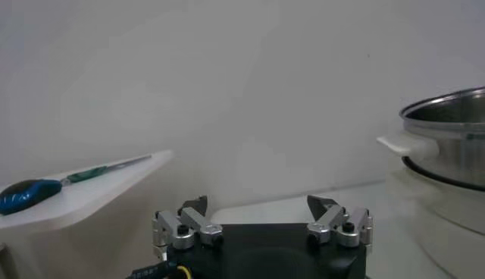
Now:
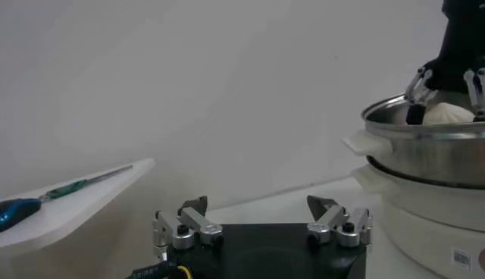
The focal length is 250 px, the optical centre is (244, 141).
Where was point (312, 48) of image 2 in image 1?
[343, 43]
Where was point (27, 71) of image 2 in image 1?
[57, 57]
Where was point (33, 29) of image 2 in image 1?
[65, 16]
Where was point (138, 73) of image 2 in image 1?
[162, 62]
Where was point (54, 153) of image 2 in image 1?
[77, 139]
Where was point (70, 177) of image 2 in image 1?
[90, 163]
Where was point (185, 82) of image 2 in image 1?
[208, 73]
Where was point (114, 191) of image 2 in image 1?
[132, 179]
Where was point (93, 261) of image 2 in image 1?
[108, 248]
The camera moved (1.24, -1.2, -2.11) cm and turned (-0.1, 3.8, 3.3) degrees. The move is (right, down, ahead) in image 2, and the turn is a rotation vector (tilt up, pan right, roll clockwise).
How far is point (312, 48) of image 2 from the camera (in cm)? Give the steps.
In image 1: (343, 43)
Lens distortion: small
Corrected for the turn = (343, 43) rotated by (0.1, -3.8, -3.3) degrees = (319, 40)
Shift in y = 40 - 48 = -8 px, too small to triangulate
Estimated depth ≈ 62.4 cm
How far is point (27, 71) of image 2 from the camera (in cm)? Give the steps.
In image 1: (57, 57)
Lens distortion: small
Corrected for the turn = (57, 57) rotated by (0.1, -3.8, -3.3) degrees = (25, 64)
Shift in y = 64 - 71 = -7 px, too small to triangulate
Estimated depth ≈ 64.2 cm
